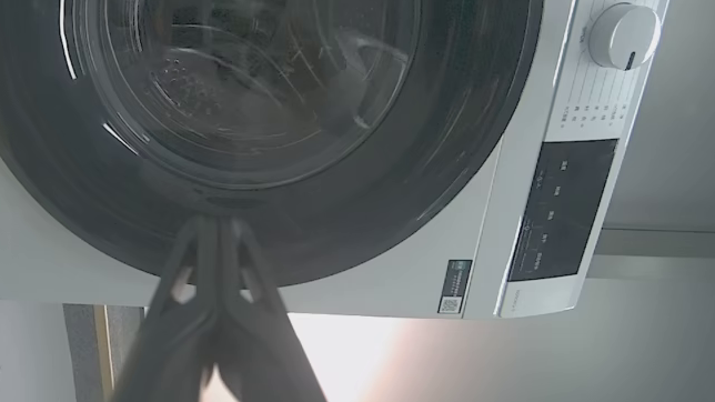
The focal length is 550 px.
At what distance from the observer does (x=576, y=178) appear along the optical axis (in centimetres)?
57.4

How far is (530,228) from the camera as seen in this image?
0.589 m

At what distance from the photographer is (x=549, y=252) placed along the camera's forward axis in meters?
0.609

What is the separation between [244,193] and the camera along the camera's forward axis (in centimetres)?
51.0

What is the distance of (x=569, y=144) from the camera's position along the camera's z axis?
1.823 ft

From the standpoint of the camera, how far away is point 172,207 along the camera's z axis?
1.621 feet
